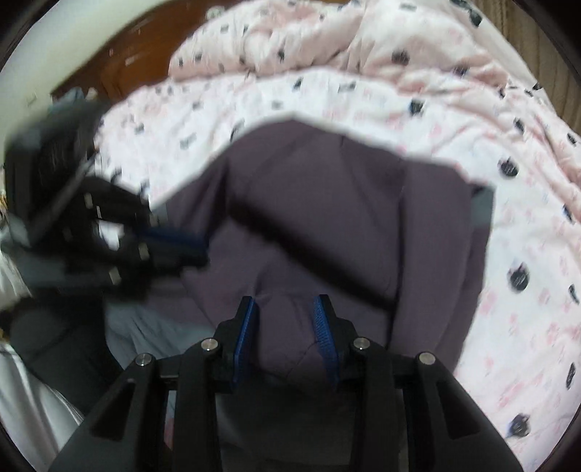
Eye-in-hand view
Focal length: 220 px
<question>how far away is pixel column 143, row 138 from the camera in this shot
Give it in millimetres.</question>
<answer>From the lens, pixel column 143, row 138 is about 398 millimetres away.</answer>
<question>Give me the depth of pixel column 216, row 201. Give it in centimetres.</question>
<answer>Measured from the camera, pixel column 216, row 201 is 18.2 centimetres away.</answer>
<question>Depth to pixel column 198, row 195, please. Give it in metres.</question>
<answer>The distance between the lens and pixel column 198, row 195 is 0.182 metres.</answer>
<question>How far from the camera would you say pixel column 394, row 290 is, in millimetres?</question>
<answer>The z-distance from the camera to pixel column 394, row 290 is 118 millimetres.</answer>
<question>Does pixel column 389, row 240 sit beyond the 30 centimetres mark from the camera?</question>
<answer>no</answer>
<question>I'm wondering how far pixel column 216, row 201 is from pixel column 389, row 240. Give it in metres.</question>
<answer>The distance from pixel column 389, row 240 to pixel column 216, row 201 is 0.139 metres.</answer>
